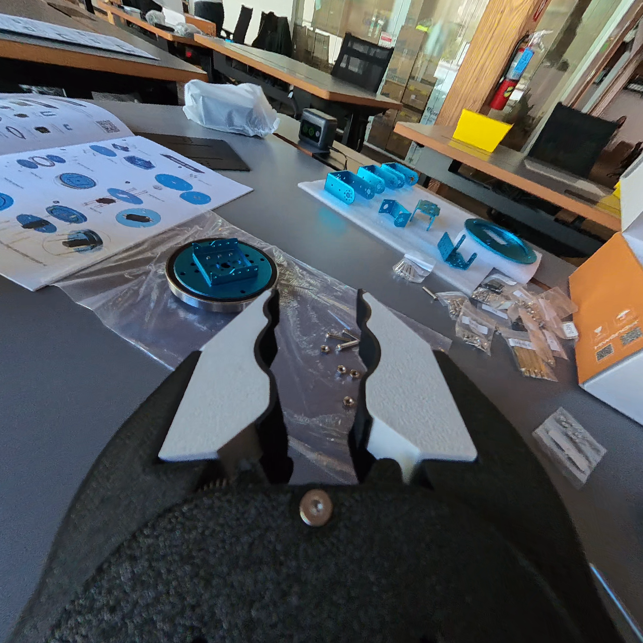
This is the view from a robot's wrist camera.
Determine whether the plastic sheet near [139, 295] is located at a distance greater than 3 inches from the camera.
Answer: yes
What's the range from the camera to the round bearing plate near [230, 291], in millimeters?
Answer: 220 millimeters
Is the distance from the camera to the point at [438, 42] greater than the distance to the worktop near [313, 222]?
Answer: yes
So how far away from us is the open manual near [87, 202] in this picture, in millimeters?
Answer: 280 millimeters
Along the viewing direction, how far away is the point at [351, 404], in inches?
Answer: 7.6 inches
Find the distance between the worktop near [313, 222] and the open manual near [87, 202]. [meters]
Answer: 0.248 meters
